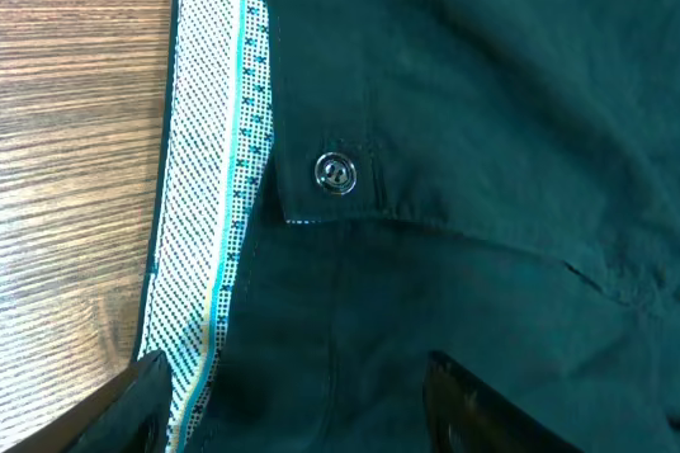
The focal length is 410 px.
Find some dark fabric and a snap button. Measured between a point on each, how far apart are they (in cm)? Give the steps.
Dark fabric: pixel (508, 249), depth ≈ 16.4 cm
Snap button: pixel (335, 173), depth ≈ 13.5 cm
Gap across the image ≈ 7.6 cm
Depth gap = 16.4 - 13.5 = 2.9 cm
Straight-line distance = √(gap across the image² + depth gap²) = √(7.6² + 2.9²) = 8.1 cm
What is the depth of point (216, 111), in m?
0.124
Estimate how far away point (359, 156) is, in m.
0.138
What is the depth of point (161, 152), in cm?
12.3
